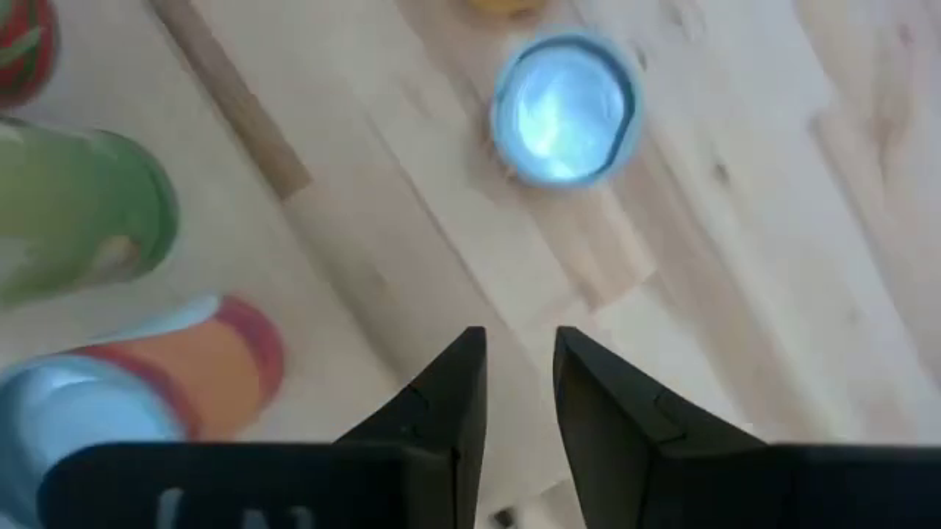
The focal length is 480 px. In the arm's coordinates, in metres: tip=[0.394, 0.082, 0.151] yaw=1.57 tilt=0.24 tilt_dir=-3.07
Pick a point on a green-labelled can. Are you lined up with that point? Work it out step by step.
Green-labelled can: at (86, 191)
Going straight down, the gripper lands at: (498, 264)
Error right in the image ≈ -0.143 m
Error up in the image ≈ 0.036 m
Image right, in the arm's axes = (cos(yaw), sin(yaw)) = (cos(1.57), sin(1.57)) = (0.001, 1.000)
Image up, in the arm's axes = (-sin(yaw), cos(yaw)) = (-1.000, 0.001)
Move = error right × image right + error up × image up = -0.143 × (0.001, 1.000) + 0.036 × (-1.000, 0.001) = (-0.036, -0.143) m
Goal = tip + move = (0.394, 0.082) + (-0.036, -0.143) = (0.358, -0.061) m
Length of the move = √((-0.036)² + (-0.143)²) = 0.147 m
Lined up (within 0.02 m)? 0.147 ≥ 0.02, so no
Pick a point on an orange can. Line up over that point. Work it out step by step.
Orange can: at (203, 353)
Going straight down, the gripper lands at: (498, 264)
Error right in the image ≈ -0.108 m
Error up in the image ≈ -0.021 m
Image right, in the arm's axes = (cos(yaw), sin(yaw)) = (cos(1.57), sin(1.57)) = (0.001, 1.000)
Image up, in the arm's axes = (-sin(yaw), cos(yaw)) = (-1.000, 0.001)
Move = error right × image right + error up × image up = -0.108 × (0.001, 1.000) + (-0.021) × (-1.000, 0.001) = (0.021, -0.108) m
Goal = tip + move = (0.394, 0.082) + (0.021, -0.108) = (0.415, -0.026) m
Length of the move = √(0.021² + (-0.108)²) = 0.110 m
Lined up already (within 0.02 m)? 0.110 ≥ 0.02, so no
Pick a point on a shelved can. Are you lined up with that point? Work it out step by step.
Shelved can: at (174, 381)
Going straight down, the gripper lands at: (498, 264)
Error right in the image ≈ -0.106 m
Error up in the image ≈ -0.023 m
Image right, in the arm's axes = (cos(yaw), sin(yaw)) = (cos(1.57), sin(1.57)) = (0.001, 1.000)
Image up, in the arm's axes = (-sin(yaw), cos(yaw)) = (-1.000, 0.001)
Move = error right × image right + error up × image up = -0.106 × (0.001, 1.000) + (-0.023) × (-1.000, 0.001) = (0.023, -0.106) m
Goal = tip + move = (0.394, 0.082) + (0.023, -0.106) = (0.417, -0.024) m
Length of the move = √(0.023² + (-0.106)²) = 0.108 m
Lined up (within 0.02 m)? 0.108 ≥ 0.02, so no
